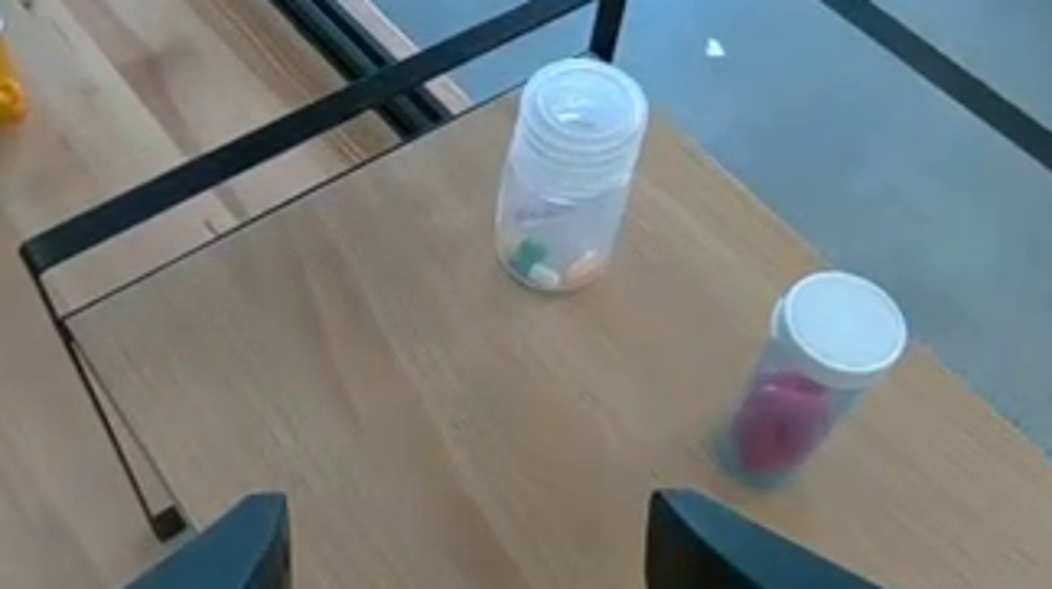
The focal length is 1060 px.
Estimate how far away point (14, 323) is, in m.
0.475
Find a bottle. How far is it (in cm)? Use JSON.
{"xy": [578, 138], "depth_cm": 26.1}
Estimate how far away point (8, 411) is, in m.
0.450
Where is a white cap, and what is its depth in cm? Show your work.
Position in the image: (838, 320)
Opposite edges: (797, 283), (885, 370)
Apparent size = √((885 − 797)² + (370 − 283)²) = 124 px
Physical size ≈ 2.6 cm
Distance from the camera = focal length × physical size ÷ apparent size = 1060 × 2.6 ÷ 124 = 22.2 cm
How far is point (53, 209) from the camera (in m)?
0.510
